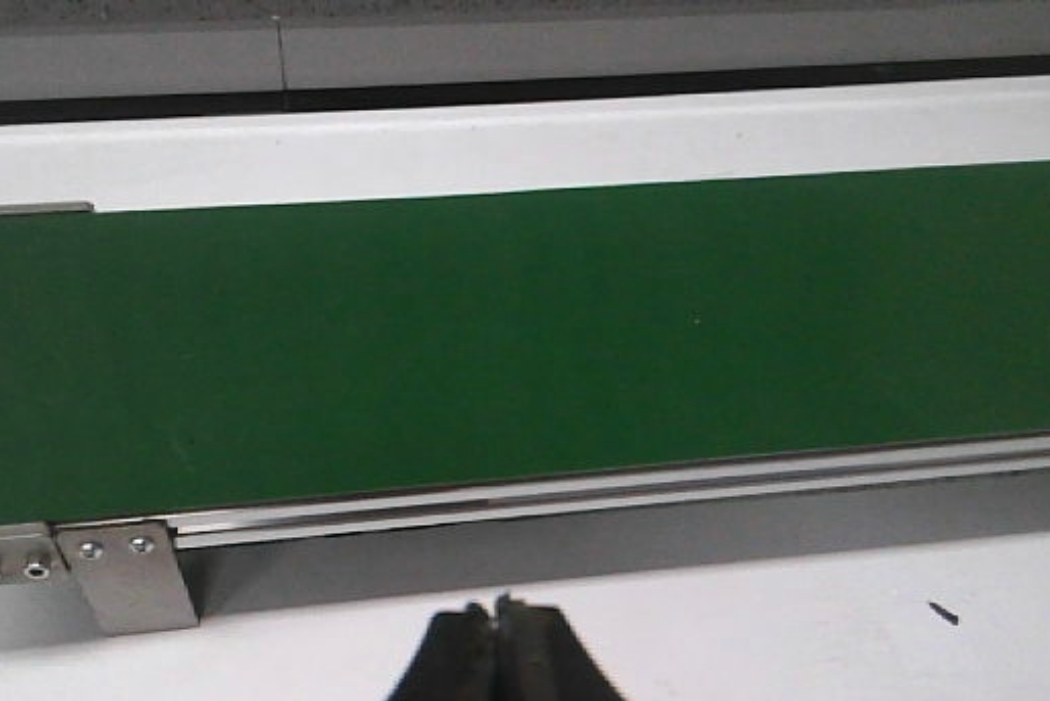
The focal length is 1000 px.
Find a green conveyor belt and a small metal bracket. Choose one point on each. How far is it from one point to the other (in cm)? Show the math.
Green conveyor belt: at (146, 362), depth ~ 36.2 cm
Small metal bracket: at (123, 563), depth ~ 33.4 cm
Offset in the image plane ~ 6.9 cm
Depth offset = 36.2 - 33.4 = 2.8 cm
Total distance = sqrt(offset in the image plane**2 + depth offset**2) = sqrt(6.9**2 + 2.8**2) = 7.4 cm
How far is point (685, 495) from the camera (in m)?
0.357
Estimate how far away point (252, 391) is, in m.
0.357
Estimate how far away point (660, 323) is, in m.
0.388
